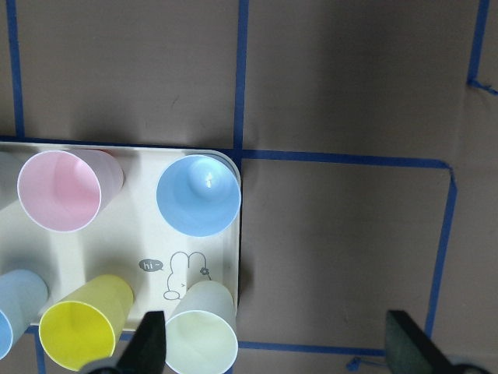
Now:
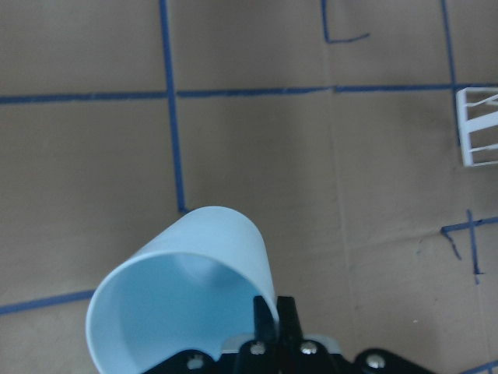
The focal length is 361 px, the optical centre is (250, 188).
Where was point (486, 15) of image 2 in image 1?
out of view
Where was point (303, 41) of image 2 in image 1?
out of view
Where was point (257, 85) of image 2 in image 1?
out of view
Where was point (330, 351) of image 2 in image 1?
on the gripper
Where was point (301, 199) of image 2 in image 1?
out of view
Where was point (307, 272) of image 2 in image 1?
out of view
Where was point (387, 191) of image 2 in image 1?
out of view
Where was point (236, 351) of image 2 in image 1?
on the gripper
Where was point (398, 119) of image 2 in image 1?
out of view
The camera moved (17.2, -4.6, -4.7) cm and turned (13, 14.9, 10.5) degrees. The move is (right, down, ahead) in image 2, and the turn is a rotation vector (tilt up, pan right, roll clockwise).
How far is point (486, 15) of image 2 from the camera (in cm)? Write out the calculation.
In image 1: out of view, so can't triangulate
Estimated depth ≈ 59.6 cm
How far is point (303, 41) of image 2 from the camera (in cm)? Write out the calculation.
In image 1: out of view, so can't triangulate
Estimated depth ≈ 50.1 cm
